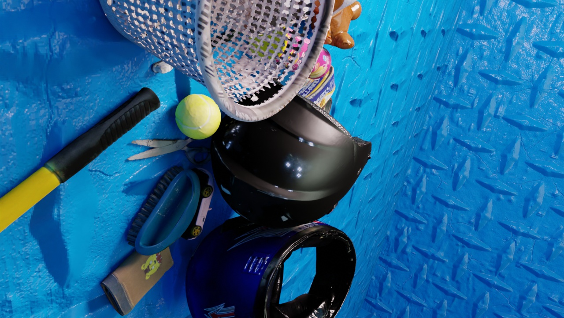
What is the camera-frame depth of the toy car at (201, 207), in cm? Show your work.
Edge pixels: (204, 169), (193, 239)
Actual size across the line of sight ~ 11.7 cm
Apparent size = sqrt((204 - 193)**2 + (239 - 169)**2) = 71 px
Focal length ~ 400 px
Depth = focal length * actual size / apparent size = 400 * 11.7 / 71 = 65.9 cm
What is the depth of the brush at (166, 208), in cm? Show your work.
Edge pixels: (194, 172), (141, 254)
Actual size across the line of sight ~ 14.7 cm
Apparent size = sqrt((194 - 141)**2 + (254 - 172)**2) = 98 px
Depth = focal length * actual size / apparent size = 400 * 14.7 / 98 = 60.0 cm
